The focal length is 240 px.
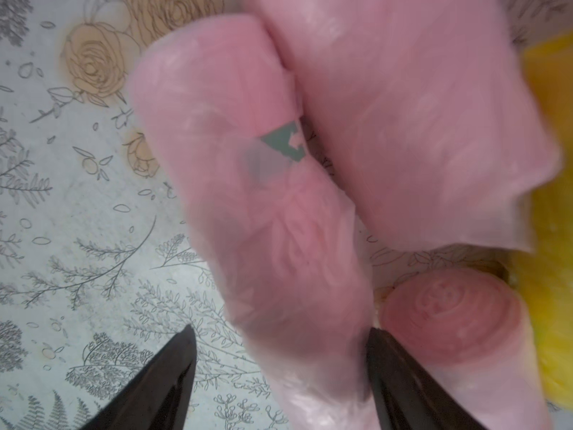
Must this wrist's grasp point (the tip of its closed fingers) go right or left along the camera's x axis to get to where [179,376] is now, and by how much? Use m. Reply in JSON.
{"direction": "left", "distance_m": 0.034}

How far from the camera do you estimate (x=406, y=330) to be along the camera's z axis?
95 millimetres

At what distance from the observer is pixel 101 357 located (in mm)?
161

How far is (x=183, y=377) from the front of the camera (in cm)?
8.5

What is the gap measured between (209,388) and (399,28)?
203 millimetres

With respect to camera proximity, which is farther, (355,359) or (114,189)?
(114,189)

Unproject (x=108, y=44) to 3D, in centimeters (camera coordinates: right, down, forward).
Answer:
(-7.7, -6.9, 10.0)

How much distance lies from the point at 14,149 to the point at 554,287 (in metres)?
0.237

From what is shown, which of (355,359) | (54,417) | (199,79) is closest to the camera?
(199,79)

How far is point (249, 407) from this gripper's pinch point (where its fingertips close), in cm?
10.9

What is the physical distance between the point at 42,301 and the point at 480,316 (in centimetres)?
23.2

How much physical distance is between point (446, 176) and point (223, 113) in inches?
2.37

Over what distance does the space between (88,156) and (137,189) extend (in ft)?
0.088

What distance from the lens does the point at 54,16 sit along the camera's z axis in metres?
0.097

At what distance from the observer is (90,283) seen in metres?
0.141

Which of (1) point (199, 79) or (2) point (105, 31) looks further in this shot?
(2) point (105, 31)

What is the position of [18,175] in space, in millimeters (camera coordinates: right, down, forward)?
(-140, -19, 121)

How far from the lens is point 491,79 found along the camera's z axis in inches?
2.31

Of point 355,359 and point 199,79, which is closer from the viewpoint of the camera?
point 199,79

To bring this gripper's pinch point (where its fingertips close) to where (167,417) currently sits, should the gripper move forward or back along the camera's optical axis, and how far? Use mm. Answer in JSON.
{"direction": "back", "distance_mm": 18}

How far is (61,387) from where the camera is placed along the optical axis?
0.565ft

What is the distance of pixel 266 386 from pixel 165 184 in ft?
0.450

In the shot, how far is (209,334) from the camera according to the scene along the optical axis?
15.0 centimetres

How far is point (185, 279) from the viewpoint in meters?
0.137

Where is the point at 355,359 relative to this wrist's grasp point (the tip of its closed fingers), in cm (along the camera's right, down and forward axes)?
(2.6, -0.3, -1.2)

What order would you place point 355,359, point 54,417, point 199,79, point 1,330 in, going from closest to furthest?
point 199,79 < point 355,359 < point 1,330 < point 54,417

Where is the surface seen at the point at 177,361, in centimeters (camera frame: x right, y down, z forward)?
(-3.7, 4.5, 8.0)
